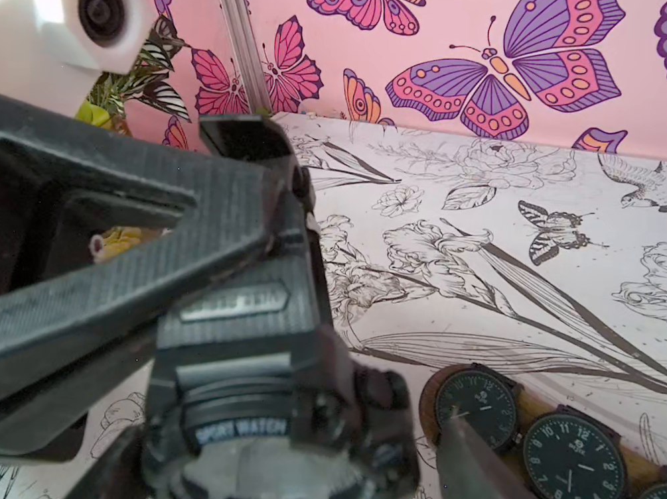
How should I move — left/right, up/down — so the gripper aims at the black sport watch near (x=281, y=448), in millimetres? 3 left, 20 up
